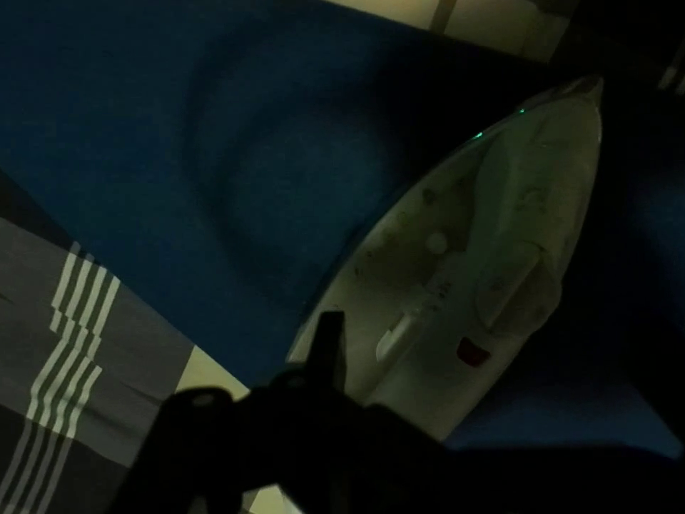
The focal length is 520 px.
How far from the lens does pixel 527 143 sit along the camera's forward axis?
0.723 feet

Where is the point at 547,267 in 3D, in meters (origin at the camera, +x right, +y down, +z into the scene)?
(0.079, 0.004, 0.195)

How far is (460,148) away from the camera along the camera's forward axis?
24.7cm

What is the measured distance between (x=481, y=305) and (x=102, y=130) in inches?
10.03

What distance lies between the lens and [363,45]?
289mm

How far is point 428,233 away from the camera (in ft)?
0.861

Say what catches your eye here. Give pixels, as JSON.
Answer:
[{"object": "iron", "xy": [423, 385]}]

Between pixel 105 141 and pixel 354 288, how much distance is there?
179 mm

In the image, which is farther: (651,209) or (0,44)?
(0,44)

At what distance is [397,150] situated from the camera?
29.8 centimetres

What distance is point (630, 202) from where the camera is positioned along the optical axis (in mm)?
282

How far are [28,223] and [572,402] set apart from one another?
14.75 inches

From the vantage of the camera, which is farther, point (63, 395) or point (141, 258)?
point (63, 395)

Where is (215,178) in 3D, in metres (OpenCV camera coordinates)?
(-0.076, -0.048, 0.326)

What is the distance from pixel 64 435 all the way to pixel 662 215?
17.28 inches

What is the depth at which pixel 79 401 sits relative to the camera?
0.403 metres

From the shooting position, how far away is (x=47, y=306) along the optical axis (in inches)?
15.19

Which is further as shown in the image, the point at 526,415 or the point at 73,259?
the point at 73,259
